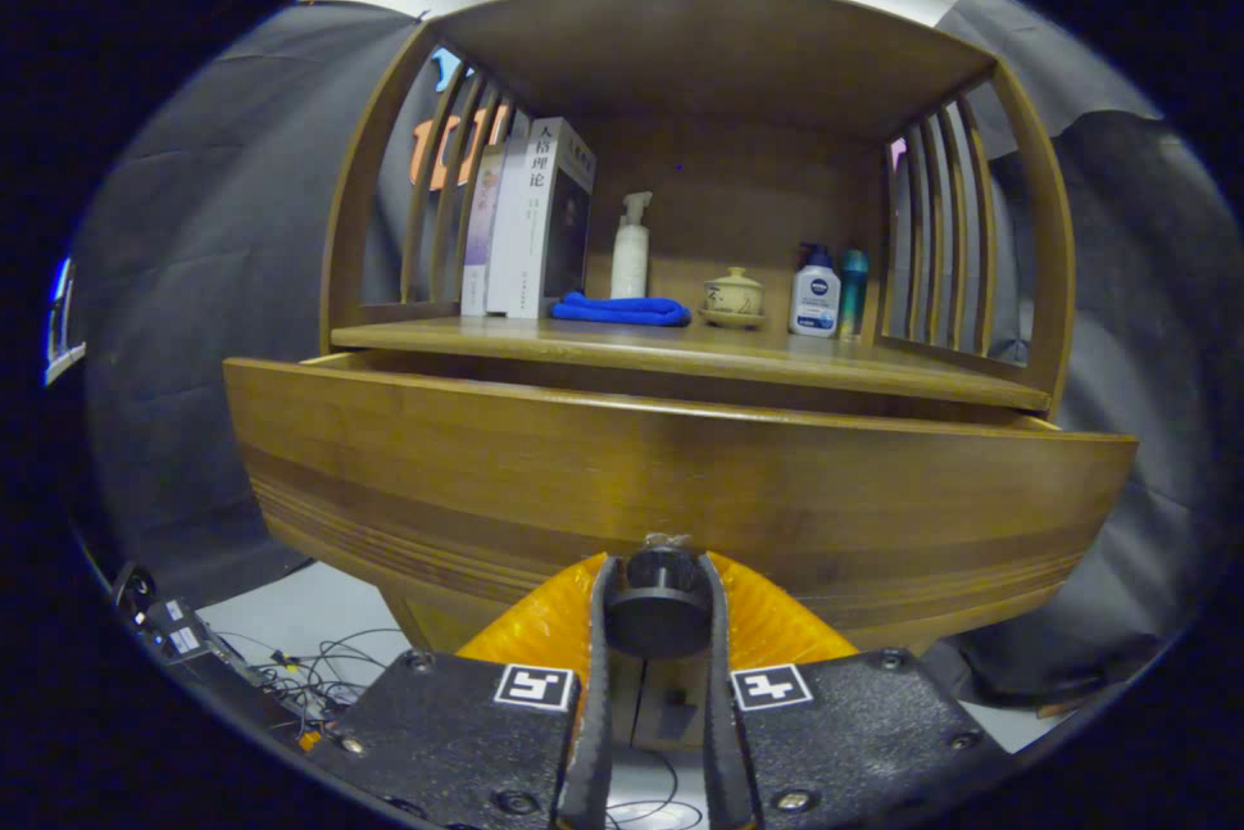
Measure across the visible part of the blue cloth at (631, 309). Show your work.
True size ≈ 13.8 cm
Opposite edges: (557, 304), (689, 314)
Apparent size = √((689 − 557)² + (314 − 304)²) = 132 px
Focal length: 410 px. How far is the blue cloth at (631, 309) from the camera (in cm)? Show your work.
Distance from the camera = focal length × true size / apparent size = 410 × 13.8 / 132 = 42.9 cm
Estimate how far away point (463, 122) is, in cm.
31.7
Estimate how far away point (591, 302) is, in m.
0.42
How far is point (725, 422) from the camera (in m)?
0.13
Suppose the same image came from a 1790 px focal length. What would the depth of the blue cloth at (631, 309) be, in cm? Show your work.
Distance from the camera = focal length × true size / apparent size = 1790 × 13.8 / 132 = 187.1 cm
